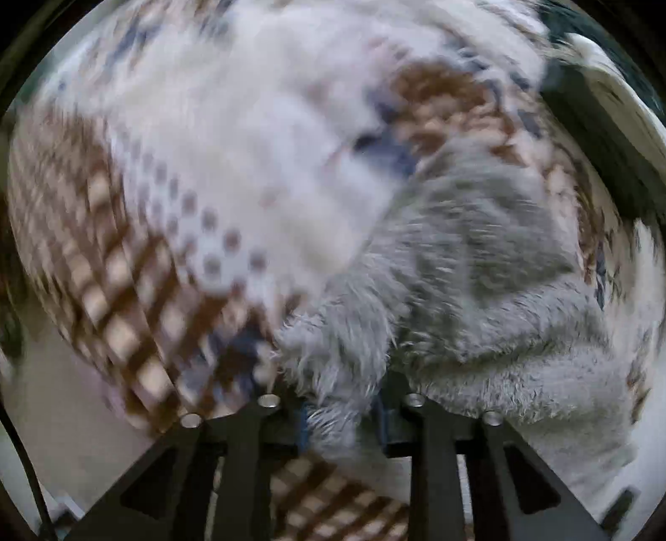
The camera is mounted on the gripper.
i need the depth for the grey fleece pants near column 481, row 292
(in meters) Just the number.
0.121
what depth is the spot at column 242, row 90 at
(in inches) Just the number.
5.2
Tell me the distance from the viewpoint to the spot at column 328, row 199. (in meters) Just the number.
0.140
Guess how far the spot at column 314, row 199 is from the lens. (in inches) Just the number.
5.4
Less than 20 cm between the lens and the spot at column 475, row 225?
yes
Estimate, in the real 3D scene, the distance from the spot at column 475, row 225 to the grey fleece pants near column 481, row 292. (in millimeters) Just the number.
35
